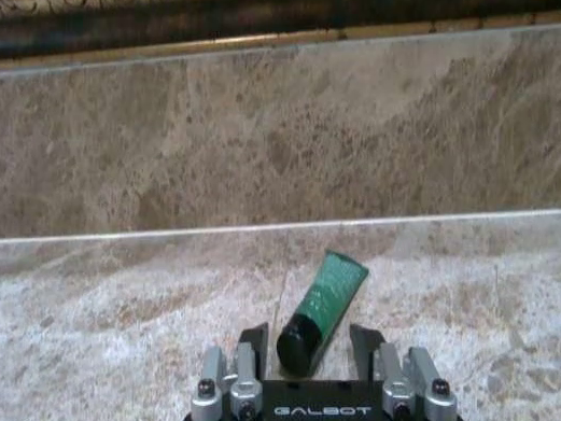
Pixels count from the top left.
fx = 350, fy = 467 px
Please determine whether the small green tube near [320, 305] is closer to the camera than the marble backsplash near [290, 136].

yes

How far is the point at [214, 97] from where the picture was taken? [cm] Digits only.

29.8

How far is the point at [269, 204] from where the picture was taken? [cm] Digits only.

32.2

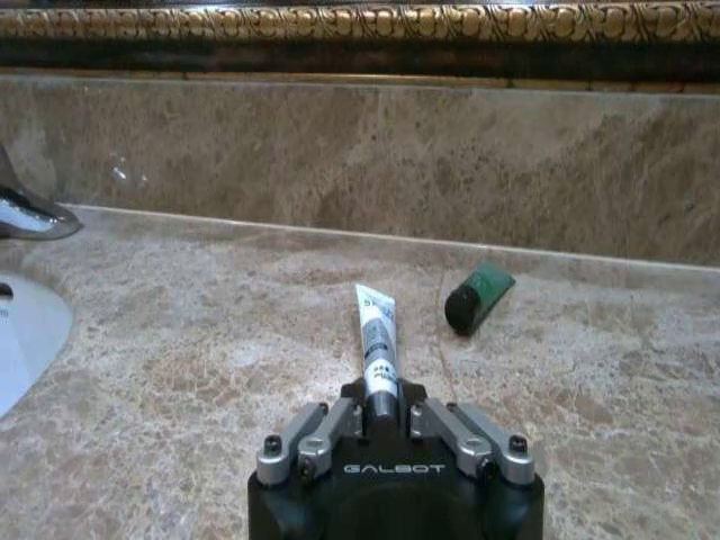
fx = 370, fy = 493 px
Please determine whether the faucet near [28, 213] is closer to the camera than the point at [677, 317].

no

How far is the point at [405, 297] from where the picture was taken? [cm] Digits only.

32.2

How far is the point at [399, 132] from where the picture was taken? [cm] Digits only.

37.7

